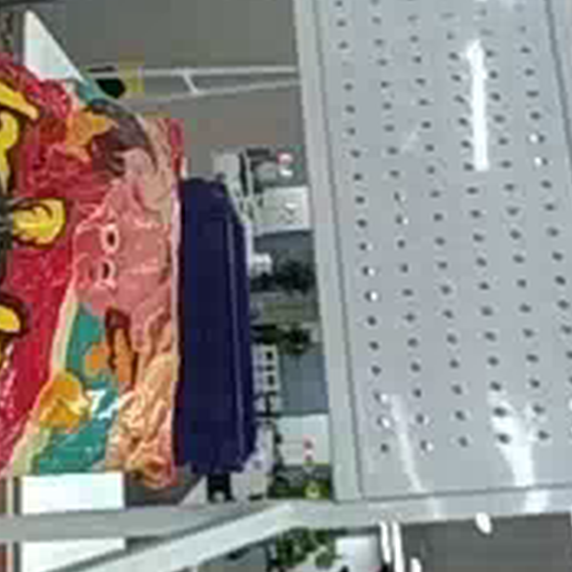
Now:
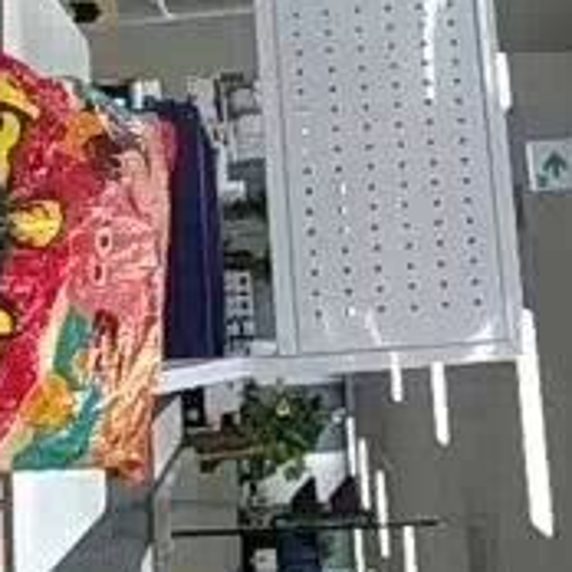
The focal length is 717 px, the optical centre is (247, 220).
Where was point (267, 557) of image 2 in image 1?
out of view
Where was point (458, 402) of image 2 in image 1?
hidden
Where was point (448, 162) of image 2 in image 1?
[538, 257]
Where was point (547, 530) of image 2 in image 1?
out of view
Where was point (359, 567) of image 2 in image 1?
out of view
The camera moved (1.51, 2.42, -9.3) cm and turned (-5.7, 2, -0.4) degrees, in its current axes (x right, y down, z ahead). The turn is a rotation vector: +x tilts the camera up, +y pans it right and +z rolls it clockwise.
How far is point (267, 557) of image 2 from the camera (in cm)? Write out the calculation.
Same point in image 1: out of view, so can't triangulate
Depth by eye ≈ 772.5 cm
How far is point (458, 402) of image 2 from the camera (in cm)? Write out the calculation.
Same point in image 1: hidden, so can't triangulate
Depth by eye ≈ 557.3 cm
